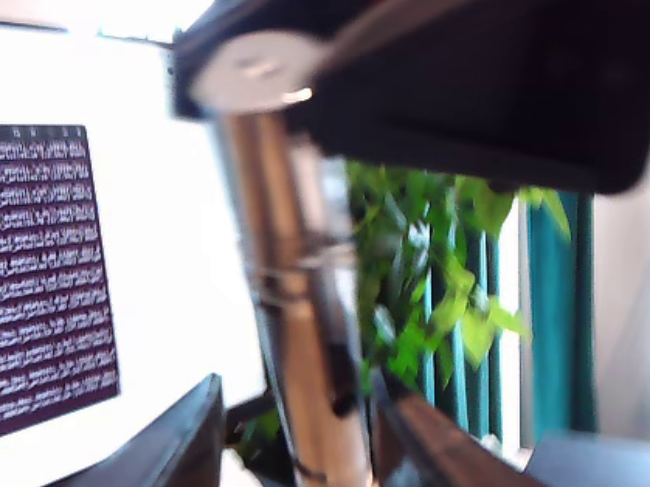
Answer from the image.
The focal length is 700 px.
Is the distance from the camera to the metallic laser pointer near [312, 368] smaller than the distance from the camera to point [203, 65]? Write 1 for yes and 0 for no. 0
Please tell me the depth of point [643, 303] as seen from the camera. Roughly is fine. 225cm
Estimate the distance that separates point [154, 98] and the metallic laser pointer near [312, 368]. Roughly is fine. 48cm
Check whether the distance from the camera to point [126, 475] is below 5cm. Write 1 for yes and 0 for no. 0
